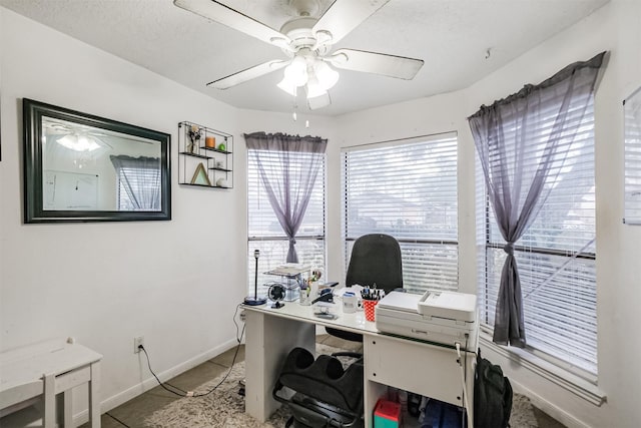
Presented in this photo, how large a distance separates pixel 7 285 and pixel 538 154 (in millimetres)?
3300

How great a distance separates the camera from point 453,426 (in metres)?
1.52

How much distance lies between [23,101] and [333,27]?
1.79 meters

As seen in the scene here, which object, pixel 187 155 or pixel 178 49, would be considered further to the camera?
pixel 187 155

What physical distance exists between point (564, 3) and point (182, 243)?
10.1ft

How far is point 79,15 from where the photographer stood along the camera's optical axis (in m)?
1.67

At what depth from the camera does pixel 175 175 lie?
98.0 inches

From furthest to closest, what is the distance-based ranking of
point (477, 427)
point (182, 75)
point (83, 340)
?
point (182, 75) → point (83, 340) → point (477, 427)

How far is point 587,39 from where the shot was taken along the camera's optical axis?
1702 mm

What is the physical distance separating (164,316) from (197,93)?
1989 millimetres

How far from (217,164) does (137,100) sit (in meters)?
0.83

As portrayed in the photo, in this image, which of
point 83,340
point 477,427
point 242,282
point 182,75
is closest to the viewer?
point 477,427

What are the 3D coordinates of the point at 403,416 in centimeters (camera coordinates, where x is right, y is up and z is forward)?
(50, -123, 176)

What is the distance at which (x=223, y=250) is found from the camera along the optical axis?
9.66ft

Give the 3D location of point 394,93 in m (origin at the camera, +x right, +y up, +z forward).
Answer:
(0.70, 1.14, 2.76)

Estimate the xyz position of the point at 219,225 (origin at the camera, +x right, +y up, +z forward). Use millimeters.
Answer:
(-1008, -110, 2904)

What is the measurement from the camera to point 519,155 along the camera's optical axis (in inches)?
80.3

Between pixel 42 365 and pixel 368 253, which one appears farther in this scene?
pixel 368 253

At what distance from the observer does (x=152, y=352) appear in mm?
2297

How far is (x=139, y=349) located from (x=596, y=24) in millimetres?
3667

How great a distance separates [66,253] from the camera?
182 centimetres

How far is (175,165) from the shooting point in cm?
250

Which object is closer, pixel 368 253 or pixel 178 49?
pixel 178 49
